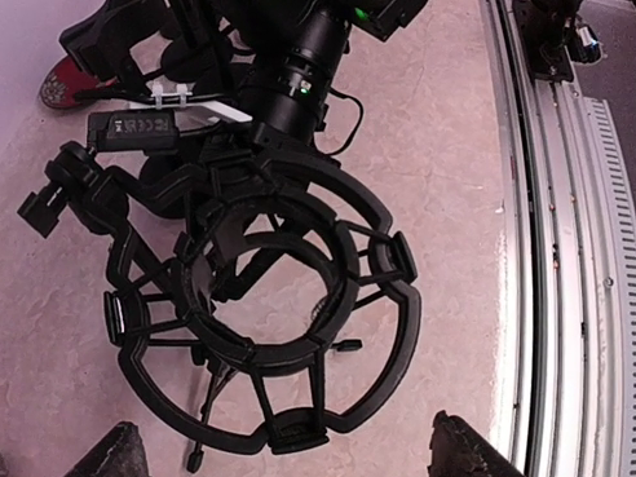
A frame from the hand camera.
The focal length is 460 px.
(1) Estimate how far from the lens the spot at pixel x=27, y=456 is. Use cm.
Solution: 37.0
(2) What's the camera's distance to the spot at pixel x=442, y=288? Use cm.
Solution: 43.6
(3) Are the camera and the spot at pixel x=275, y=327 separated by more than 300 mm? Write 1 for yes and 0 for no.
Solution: 1
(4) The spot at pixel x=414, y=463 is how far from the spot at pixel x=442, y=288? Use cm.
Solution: 16.8
